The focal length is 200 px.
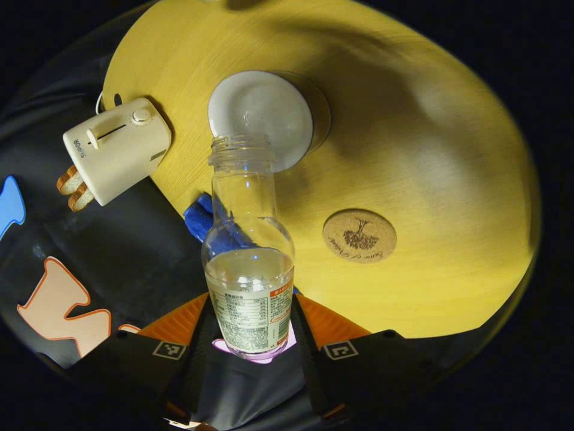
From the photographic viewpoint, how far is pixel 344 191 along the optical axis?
0.590 ft

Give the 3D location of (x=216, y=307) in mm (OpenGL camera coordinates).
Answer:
(-41, -66, -101)

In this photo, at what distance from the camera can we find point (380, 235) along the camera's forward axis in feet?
0.615

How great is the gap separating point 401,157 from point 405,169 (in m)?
0.012

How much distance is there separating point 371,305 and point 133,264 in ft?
1.702

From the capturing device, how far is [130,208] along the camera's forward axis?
0.350m

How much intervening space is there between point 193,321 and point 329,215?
0.569 ft

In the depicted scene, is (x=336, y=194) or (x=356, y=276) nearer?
(x=336, y=194)

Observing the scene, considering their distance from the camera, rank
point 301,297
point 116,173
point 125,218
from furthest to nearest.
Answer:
point 125,218 > point 116,173 > point 301,297

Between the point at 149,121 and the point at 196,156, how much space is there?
10.0cm

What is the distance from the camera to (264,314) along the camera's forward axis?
95 mm

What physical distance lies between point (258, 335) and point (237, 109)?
7.26 inches

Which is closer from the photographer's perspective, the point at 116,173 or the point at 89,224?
the point at 116,173

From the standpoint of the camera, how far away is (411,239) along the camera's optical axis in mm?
172

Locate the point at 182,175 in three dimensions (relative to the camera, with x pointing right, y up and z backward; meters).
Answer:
(-0.192, 0.087, -0.312)

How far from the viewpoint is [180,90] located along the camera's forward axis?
0.173m

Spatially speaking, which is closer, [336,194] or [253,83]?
[253,83]

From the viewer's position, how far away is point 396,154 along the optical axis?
0.130m

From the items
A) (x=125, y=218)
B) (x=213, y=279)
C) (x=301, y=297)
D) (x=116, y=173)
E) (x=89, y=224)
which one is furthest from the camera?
(x=125, y=218)

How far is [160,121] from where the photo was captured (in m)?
0.202

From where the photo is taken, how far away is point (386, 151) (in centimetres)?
13.3

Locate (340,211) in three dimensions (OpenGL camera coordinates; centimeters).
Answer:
(5.7, 0.5, -19.7)

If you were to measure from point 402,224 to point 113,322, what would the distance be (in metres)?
0.560
